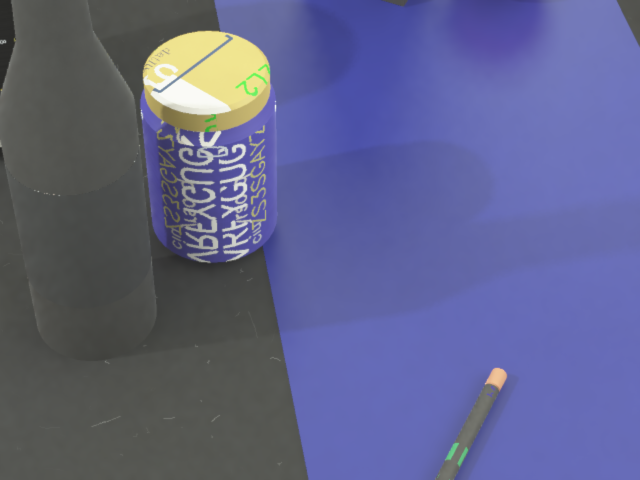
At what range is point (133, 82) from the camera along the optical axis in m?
0.863

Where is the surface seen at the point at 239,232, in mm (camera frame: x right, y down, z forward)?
(-41, -4, 747)

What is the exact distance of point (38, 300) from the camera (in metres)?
0.704

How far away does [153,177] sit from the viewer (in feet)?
2.411

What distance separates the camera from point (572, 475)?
2.229ft

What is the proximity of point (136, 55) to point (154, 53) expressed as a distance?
0.170 m

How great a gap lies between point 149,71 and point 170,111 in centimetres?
2.6

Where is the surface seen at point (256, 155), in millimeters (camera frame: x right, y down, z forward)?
(-31, -41, 717)

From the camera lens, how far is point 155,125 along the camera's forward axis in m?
0.706

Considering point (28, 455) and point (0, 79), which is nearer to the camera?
point (28, 455)

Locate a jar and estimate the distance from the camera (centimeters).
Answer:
(210, 146), 69.9 centimeters

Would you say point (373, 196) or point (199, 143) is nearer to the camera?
point (199, 143)

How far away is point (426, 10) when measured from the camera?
0.912 m

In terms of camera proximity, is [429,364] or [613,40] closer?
[429,364]

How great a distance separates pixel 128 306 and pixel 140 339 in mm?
30

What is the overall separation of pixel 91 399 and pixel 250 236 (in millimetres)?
118

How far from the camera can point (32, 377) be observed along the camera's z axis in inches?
28.13

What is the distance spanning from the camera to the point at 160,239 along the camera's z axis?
767 millimetres
